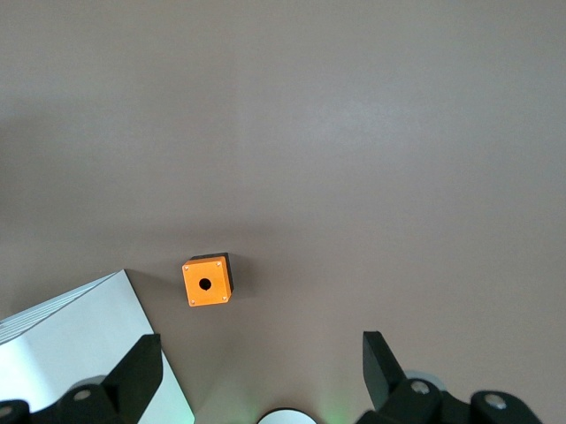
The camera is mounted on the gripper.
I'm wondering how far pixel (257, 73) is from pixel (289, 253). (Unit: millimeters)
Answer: Close to 335 mm.
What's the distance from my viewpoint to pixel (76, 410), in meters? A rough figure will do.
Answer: About 0.10 m from the camera.
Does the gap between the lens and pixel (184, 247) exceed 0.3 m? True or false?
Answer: true
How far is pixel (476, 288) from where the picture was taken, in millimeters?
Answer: 652 mm.
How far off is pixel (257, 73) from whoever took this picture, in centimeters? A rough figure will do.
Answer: Pixel (257, 73) sits about 61 cm away.
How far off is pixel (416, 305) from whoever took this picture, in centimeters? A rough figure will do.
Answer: Maybe 66 cm.
